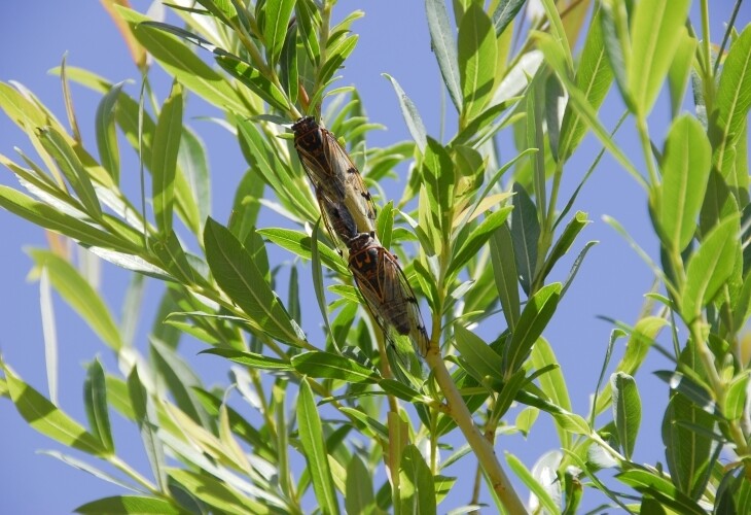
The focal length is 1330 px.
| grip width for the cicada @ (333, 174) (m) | 0.011 |
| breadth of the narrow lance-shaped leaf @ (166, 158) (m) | 0.006 |
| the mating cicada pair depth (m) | 0.315 |
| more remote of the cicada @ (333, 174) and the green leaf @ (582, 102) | cicada |
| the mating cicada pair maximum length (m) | 0.062 |
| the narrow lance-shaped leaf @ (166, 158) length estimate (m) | 0.038 |
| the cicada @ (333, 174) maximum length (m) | 0.032 |
